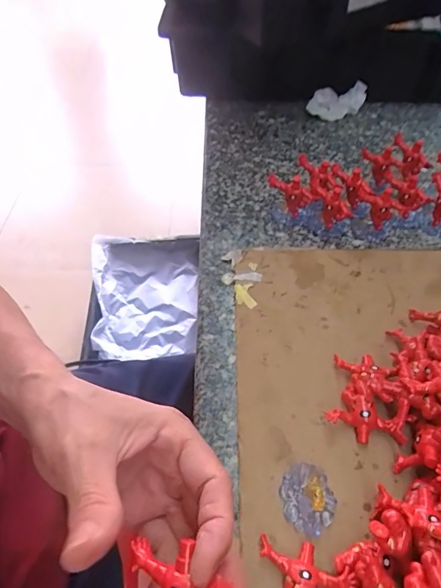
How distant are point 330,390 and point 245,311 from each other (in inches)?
3.63

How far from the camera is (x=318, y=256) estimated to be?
1.240 ft

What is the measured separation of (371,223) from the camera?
1.328 feet

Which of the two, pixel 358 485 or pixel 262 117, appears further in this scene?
pixel 262 117

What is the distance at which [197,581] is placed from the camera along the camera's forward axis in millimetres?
158

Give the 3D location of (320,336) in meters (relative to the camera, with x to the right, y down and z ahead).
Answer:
(0.078, 0.033, 0.327)

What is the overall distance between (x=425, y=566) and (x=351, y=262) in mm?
236

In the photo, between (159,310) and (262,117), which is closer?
(262,117)

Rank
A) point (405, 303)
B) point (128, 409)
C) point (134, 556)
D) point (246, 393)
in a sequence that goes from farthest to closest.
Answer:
point (405, 303) → point (246, 393) → point (128, 409) → point (134, 556)

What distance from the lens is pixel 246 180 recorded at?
46.3 cm

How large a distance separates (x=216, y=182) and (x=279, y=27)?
17.2 cm

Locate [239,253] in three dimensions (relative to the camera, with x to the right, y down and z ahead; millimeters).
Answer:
(17, -37, 383)

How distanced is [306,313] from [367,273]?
0.07m

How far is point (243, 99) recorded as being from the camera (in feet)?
1.86

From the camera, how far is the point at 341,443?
27.2 cm

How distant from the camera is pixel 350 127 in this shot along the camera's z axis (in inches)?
21.14

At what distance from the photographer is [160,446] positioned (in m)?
0.20

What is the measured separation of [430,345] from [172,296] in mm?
869

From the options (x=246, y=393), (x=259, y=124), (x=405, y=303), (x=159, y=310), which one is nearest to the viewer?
(x=246, y=393)

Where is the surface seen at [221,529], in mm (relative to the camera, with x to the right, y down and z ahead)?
(0, 95, 168)

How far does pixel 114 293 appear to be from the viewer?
43.76 inches

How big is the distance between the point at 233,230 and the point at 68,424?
0.873 feet

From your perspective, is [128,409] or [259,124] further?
[259,124]
